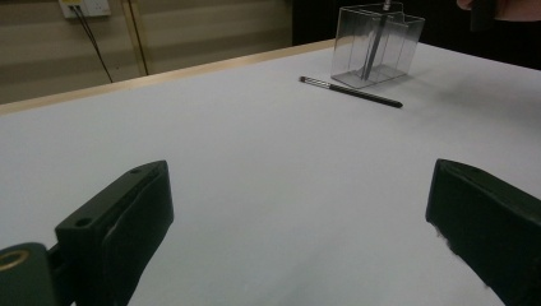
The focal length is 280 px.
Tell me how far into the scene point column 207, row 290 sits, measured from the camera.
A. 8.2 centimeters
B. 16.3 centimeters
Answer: B.
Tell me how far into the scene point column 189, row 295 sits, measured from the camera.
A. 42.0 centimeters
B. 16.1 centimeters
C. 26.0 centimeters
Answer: B.
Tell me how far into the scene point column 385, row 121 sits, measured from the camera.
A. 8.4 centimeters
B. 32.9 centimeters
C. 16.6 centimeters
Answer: B.
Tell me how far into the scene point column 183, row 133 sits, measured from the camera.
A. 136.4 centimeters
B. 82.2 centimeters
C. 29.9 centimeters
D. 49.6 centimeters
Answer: C.
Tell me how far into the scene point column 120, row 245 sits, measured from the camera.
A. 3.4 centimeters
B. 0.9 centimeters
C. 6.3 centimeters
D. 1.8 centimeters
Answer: C.
